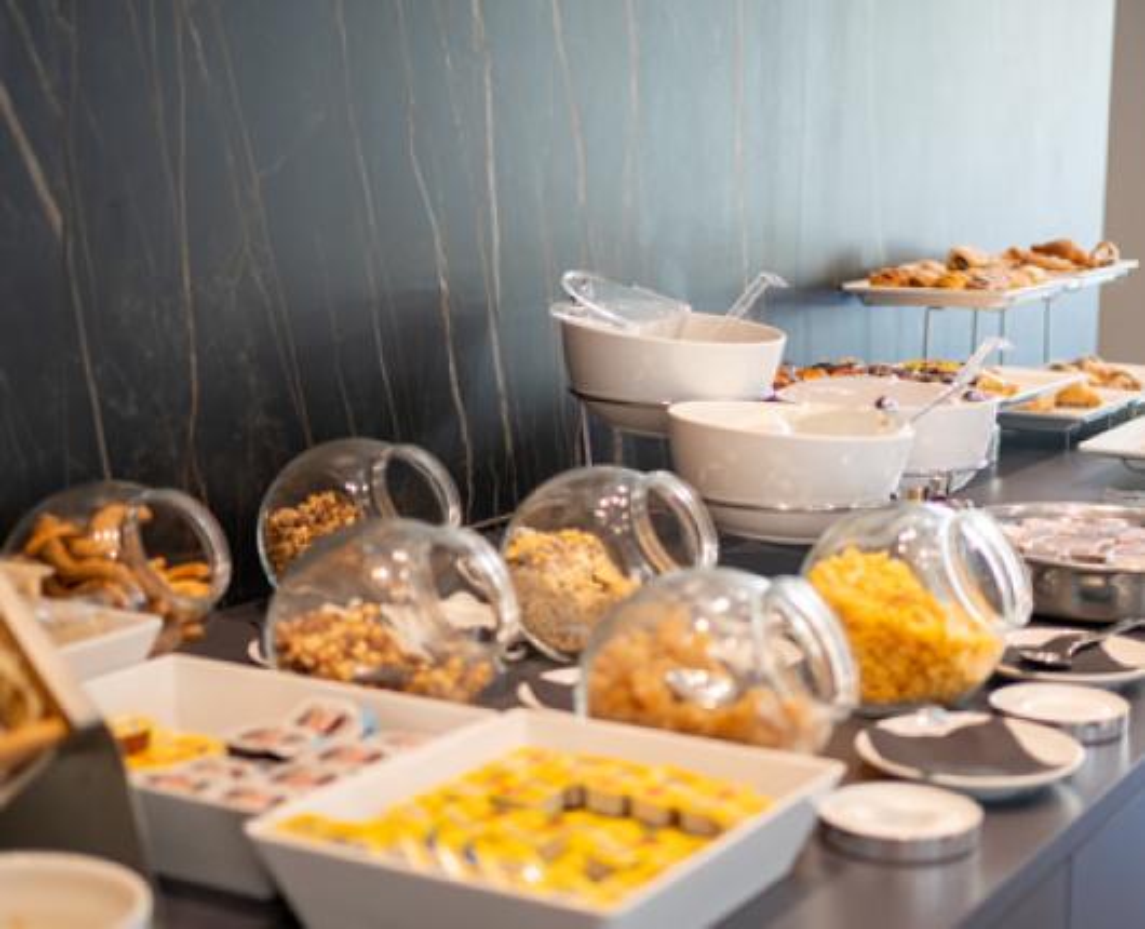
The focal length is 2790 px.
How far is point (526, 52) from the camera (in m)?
2.834
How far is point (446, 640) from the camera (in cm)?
208.7
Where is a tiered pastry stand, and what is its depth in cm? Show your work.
Position in the image: (988, 301)
Endpoints: (847, 292), (1135, 268)
Size in the image = √((1135 − 847)² + (292 − 268)²) = 289 px
Actual size ≈ 36.2 cm
Depth = focal length × actual size / size in the image = 2790 × 36.2 / 289 = 349.5 cm
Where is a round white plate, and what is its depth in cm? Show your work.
Position in the image: (981, 785)
Endpoints: (856, 744), (1083, 761)
Size in the image = √((1083 − 856)² + (761 − 744)²) = 228 px
Actual size ≈ 16.9 cm
Depth = focal length × actual size / size in the image = 2790 × 16.9 / 228 = 206.8 cm
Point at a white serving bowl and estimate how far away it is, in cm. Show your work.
Position in the image: (787, 452)
Endpoints: (672, 446), (906, 461)
Size in the image = √((906 − 672)² + (461 − 446)²) = 234 px
Actual size ≈ 21.0 cm
Depth = focal length × actual size / size in the image = 2790 × 21.0 / 234 = 250.4 cm
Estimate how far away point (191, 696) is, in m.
2.043
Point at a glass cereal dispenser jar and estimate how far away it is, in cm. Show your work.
Position in the image: (722, 660)
Endpoints: (584, 653), (854, 668)
Size in the image = √((854 − 584)² + (668 − 653)²) = 270 px
Actual size ≈ 19.0 cm
Depth = focal length × actual size / size in the image = 2790 × 19.0 / 270 = 196.3 cm
